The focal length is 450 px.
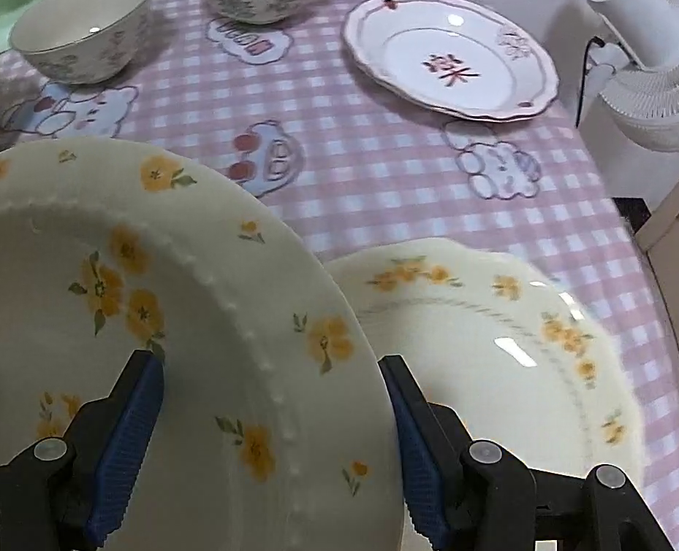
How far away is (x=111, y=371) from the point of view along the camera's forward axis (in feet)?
0.386

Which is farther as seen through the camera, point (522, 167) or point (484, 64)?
point (484, 64)

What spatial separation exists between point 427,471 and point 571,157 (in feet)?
1.011

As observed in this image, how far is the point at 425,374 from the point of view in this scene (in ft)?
0.724

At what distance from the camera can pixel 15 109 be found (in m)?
0.303

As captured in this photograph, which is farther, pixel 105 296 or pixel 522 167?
pixel 522 167

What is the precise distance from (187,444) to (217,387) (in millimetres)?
20

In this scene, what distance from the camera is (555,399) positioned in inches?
8.23

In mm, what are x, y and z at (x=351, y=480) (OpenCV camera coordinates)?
(4, 44, 90)

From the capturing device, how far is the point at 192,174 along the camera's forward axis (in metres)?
0.113

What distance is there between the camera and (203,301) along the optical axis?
0.349ft

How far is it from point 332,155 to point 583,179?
19.0 cm

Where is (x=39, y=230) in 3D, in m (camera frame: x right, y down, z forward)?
(-0.089, -0.013, 0.112)

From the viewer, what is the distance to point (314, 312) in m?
0.103

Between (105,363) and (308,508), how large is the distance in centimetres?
7.3

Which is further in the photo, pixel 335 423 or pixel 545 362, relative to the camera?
pixel 545 362

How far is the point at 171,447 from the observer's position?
112 mm

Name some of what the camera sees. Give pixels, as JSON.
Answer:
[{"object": "white fan", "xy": [663, 69]}]
